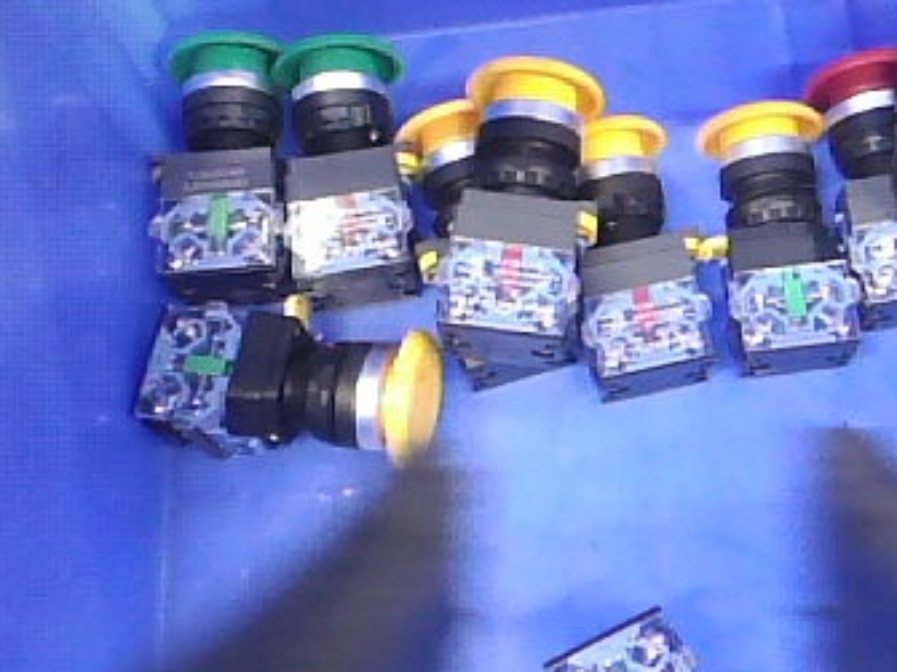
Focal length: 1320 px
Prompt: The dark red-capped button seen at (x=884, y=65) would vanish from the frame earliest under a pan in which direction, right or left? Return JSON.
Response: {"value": "left"}

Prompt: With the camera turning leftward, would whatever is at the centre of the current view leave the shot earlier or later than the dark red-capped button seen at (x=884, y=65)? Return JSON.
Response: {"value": "later"}

